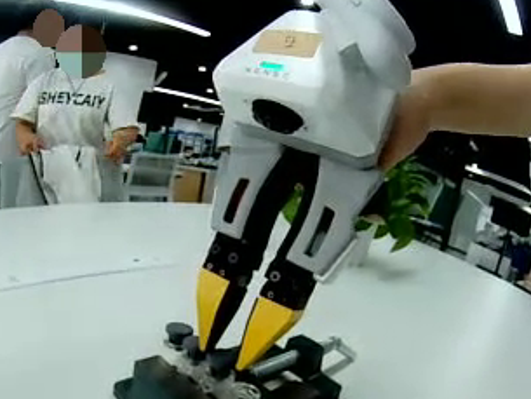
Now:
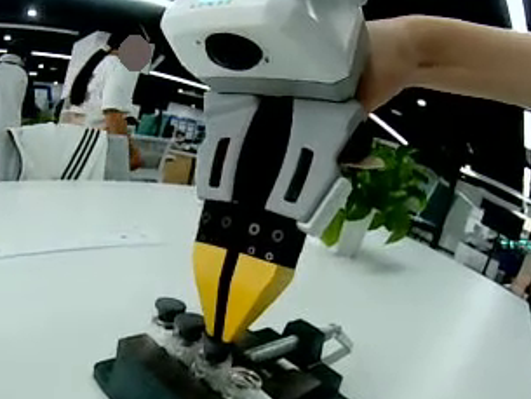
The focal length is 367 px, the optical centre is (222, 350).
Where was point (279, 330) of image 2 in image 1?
[282, 345]
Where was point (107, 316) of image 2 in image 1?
[123, 338]
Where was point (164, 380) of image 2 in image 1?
[176, 396]
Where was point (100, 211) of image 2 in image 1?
[112, 235]
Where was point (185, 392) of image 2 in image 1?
out of view
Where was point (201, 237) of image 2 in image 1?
[208, 266]
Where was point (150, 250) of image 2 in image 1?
[162, 272]
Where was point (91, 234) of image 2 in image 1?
[105, 259]
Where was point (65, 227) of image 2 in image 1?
[80, 253]
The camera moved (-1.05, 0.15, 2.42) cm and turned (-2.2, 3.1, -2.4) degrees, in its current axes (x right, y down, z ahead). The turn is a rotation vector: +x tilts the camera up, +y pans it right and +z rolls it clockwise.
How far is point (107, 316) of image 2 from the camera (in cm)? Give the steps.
In image 1: (123, 338)
Lens distortion: too large to triangulate
Estimated depth: about 32.5 cm
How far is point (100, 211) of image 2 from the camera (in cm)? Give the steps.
In image 1: (112, 235)
Lens distortion: too large to triangulate
Estimated depth: about 64.0 cm
